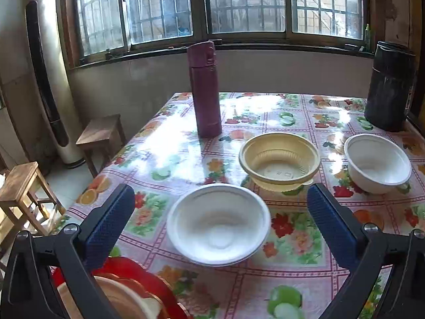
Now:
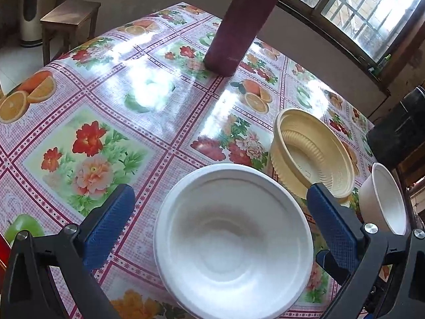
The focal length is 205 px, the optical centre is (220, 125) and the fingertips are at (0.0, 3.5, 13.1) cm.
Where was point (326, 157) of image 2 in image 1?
[302, 155]
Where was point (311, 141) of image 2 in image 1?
[285, 150]
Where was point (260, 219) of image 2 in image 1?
[239, 211]
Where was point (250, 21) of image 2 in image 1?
[207, 95]
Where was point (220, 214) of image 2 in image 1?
[213, 216]
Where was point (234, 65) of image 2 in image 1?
[217, 127]
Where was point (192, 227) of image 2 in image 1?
[197, 227]
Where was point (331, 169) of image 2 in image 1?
[308, 162]
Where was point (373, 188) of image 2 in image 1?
[350, 161]
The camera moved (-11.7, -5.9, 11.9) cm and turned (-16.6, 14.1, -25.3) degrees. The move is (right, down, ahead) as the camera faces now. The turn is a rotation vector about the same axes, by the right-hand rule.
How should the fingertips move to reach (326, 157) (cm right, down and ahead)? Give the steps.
In image 1: (302, 155)
Lens distortion: too large to triangulate
Estimated depth ≈ 28.4 cm
Right of the camera ≈ 16.6 cm
Down from the camera ≈ 5.0 cm
Offset = (right, down, depth) - fingertips = (16.6, 5.0, 28.4) - (0.0, 3.5, 13.1) = (16.6, 1.5, 15.3) cm
Between the fingers? no
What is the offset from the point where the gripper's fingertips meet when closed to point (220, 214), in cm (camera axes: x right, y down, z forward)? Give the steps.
In image 1: (213, 216)
Lens distortion: small
With the camera's turn undone = (213, 216) rotated by (16.6, -14.1, 25.3) degrees = (139, 134)
Parallax in x = 139 - 220 = -81 px
Pixels from centre = 139 - 220 = -81 px
Depth = (focal length × move right - pixels from centre × move ahead) / parallax = (205 × (-11.7) - (-81) × 11.9) / (-81) = (-2398.5 - (-963.9)) / (-81) = -1434.6 / (-81) = 17.7 cm
Right of the camera ≈ 0.0 cm
Down from the camera ≈ 8.3 cm
Offset = (right, down, depth) - fingertips = (0.0, 8.3, 17.7) - (0.0, 3.5, 13.1) = (0.0, 4.8, 4.6) cm
Between the fingers? no
